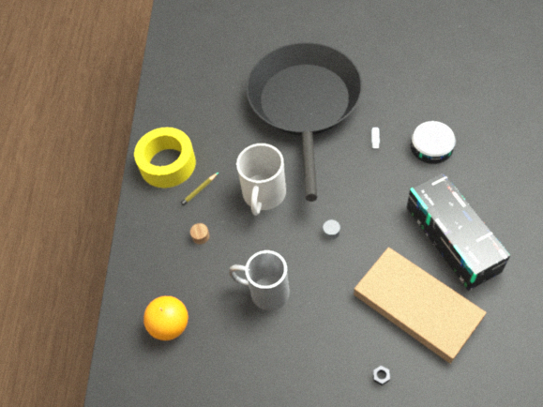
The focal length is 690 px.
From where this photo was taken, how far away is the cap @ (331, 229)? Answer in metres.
about 1.28 metres
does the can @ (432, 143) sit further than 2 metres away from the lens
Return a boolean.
false
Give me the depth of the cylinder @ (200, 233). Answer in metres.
about 1.29 metres
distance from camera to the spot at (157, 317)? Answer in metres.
about 1.17 metres
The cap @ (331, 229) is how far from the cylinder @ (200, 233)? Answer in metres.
about 0.24 metres
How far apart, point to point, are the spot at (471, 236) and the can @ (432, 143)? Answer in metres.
about 0.23 metres
